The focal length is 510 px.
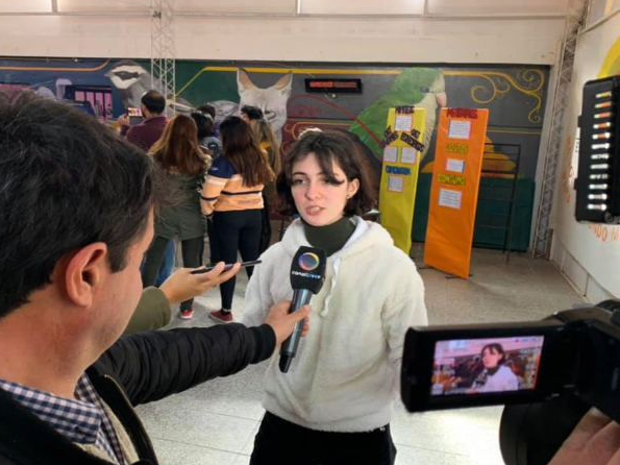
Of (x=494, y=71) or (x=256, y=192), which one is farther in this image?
(x=494, y=71)

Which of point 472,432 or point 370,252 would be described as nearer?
point 370,252

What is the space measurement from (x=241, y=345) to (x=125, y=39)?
6868 mm

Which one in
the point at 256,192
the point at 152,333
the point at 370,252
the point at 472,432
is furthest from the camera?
the point at 256,192

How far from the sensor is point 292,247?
1.38 m

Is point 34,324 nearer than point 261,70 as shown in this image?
Yes

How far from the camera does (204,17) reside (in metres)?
6.70

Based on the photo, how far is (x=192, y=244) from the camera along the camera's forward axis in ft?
11.7

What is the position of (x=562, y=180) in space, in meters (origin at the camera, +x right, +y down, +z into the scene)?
(2.82, -0.58, 5.78)

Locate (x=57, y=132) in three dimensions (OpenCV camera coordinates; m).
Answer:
(-0.28, -0.11, 0.55)

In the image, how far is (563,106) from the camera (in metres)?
5.93

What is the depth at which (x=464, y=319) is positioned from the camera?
387 centimetres

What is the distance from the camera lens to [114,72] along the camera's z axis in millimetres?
7085

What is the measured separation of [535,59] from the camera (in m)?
5.91

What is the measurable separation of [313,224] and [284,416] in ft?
1.67

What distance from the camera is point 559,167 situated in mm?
5971

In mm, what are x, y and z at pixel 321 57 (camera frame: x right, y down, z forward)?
(143, -2215, 6464)

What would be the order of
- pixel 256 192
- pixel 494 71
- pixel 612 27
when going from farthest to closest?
pixel 494 71, pixel 612 27, pixel 256 192

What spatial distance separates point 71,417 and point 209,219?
2951 mm

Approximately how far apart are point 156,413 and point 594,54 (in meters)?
4.80

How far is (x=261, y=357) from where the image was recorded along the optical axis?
3.65 feet

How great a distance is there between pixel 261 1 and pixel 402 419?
5.72m

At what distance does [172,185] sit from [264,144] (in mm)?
3695
